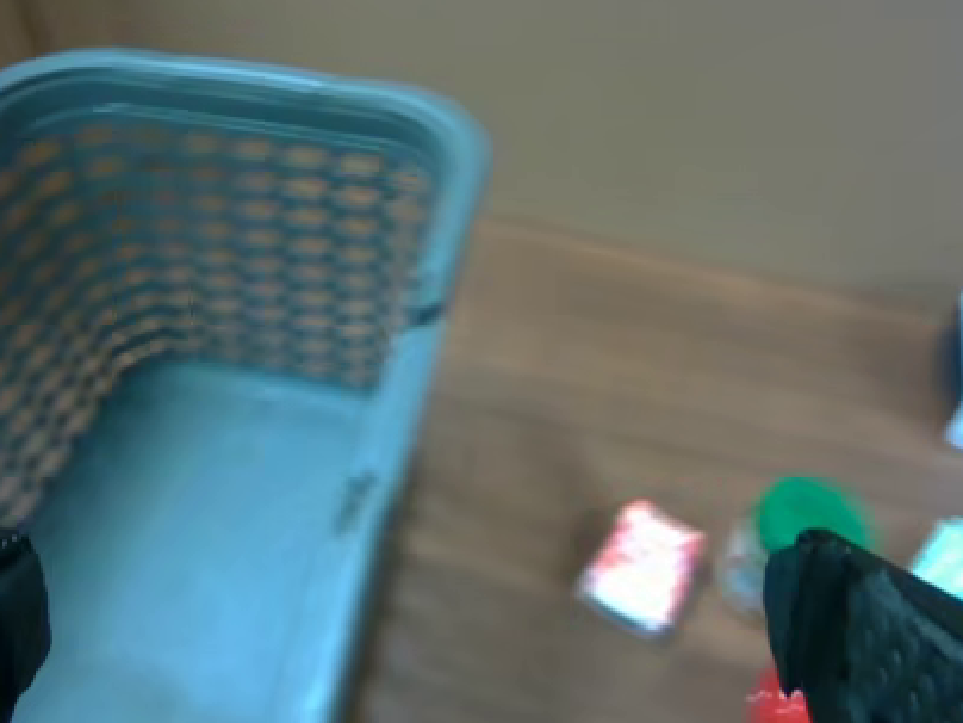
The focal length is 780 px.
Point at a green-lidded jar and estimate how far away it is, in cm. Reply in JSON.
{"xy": [802, 507], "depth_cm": 47.9}
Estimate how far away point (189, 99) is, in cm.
47.6
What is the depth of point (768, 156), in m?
0.67
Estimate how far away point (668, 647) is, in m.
0.50
